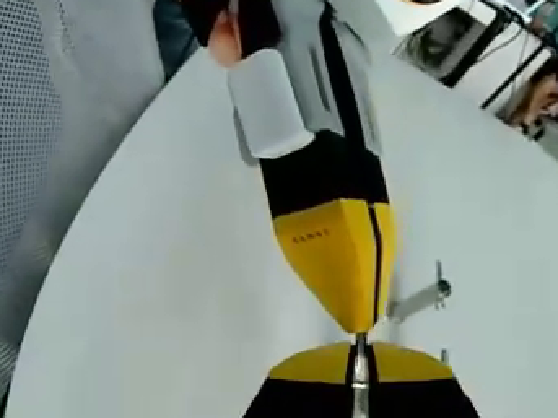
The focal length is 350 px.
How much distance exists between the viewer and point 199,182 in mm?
267

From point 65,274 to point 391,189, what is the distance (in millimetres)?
297

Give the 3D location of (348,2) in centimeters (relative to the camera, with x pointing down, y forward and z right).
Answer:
(-8.3, 11.9, 2.5)

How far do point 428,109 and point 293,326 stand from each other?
0.363m

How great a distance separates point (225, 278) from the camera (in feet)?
0.768

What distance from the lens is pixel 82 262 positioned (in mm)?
205

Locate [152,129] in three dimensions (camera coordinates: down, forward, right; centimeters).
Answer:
(-6.6, 27.7, -11.1)

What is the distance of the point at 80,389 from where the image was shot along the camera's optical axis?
0.538 ft

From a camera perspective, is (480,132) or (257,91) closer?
(257,91)

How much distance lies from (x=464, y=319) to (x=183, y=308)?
0.241 metres

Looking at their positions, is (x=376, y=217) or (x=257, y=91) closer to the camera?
(x=257, y=91)

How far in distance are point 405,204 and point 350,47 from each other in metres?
0.219

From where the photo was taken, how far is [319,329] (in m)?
0.234

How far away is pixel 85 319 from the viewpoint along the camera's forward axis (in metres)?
0.188

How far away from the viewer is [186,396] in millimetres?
185

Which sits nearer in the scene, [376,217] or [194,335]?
[376,217]

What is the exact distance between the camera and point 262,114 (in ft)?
0.303
